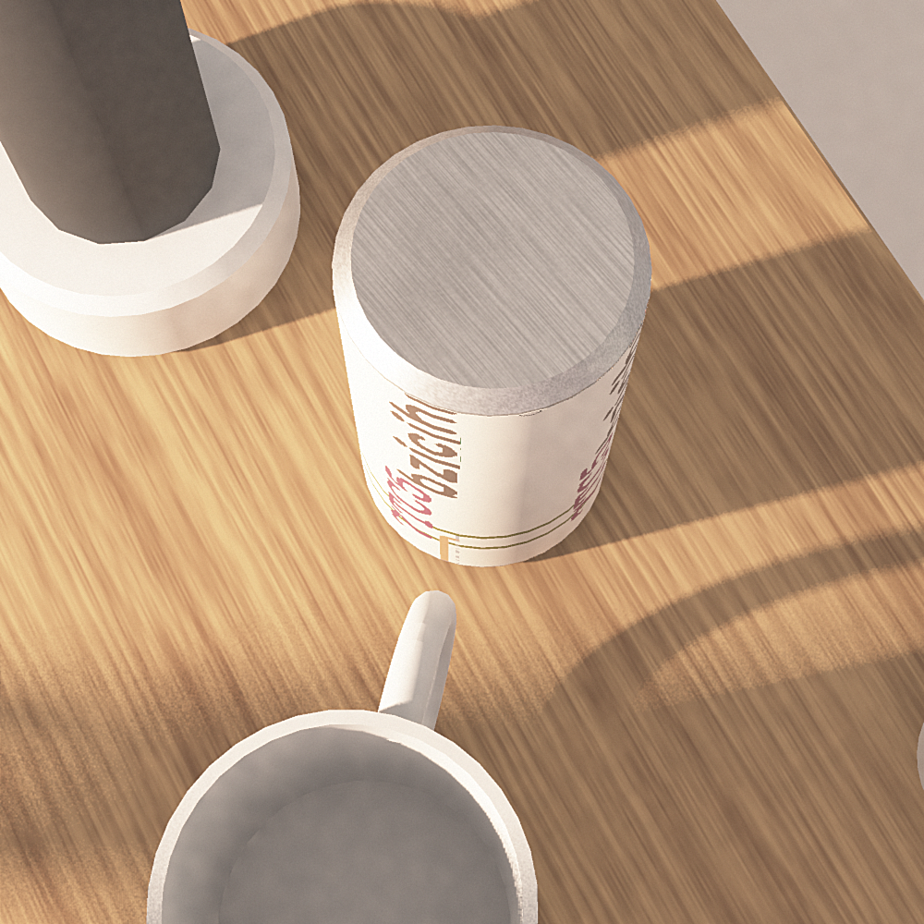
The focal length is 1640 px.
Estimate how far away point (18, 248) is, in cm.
43.2
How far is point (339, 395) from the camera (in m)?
0.456
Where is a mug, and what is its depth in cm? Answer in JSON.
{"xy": [351, 816], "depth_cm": 41.4}
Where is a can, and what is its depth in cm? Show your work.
Position in the image: (489, 336)
Opposite edges: (336, 306), (627, 381)
Apparent size = √((627 − 336)² + (381 − 306)²) = 301 px
Real size ≈ 6.5 cm
Depth = focal length × real size ÷ apparent size = 1640 × 6.5 ÷ 301 = 35.4 cm
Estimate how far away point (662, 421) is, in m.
0.454
